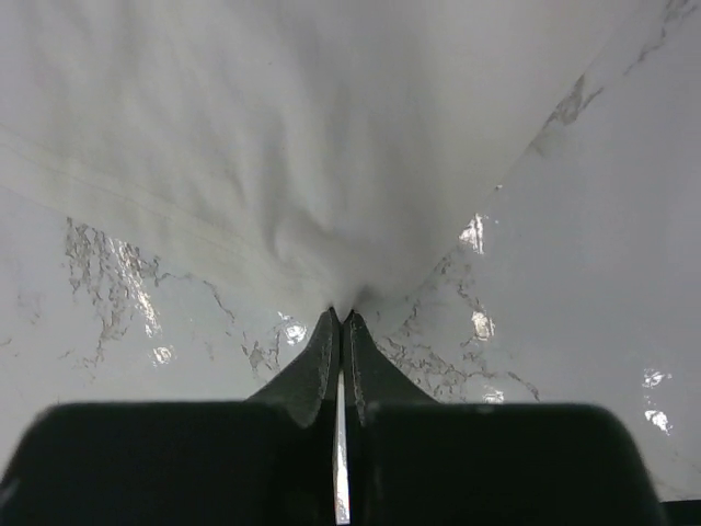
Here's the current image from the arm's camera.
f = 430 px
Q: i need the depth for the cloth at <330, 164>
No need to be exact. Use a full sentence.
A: The range from the camera to the cloth at <330, 164> is 0.14 meters.
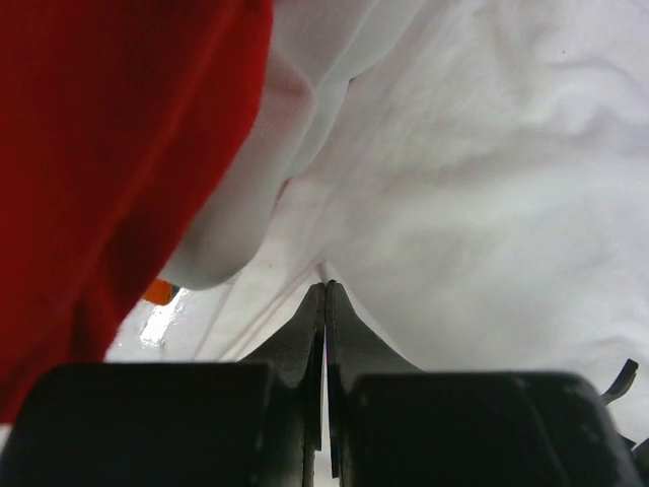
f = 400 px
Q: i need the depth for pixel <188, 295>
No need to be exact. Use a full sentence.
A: The range from the camera to pixel <188, 295> is 0.19 meters.
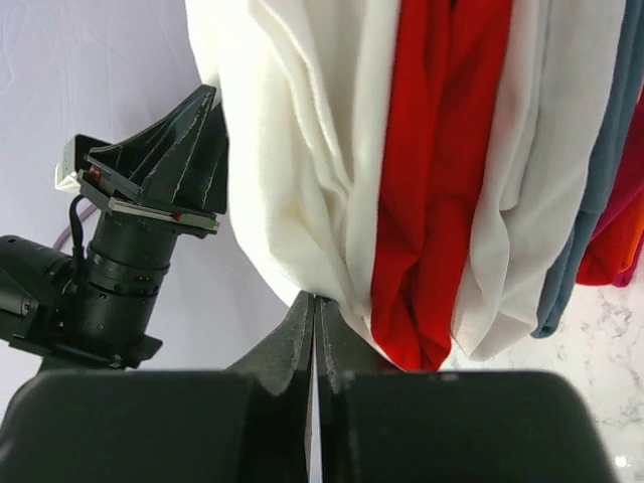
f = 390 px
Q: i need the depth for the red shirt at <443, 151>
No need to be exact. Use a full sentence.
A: The range from the camera to the red shirt at <443, 151> is 0.12 meters.
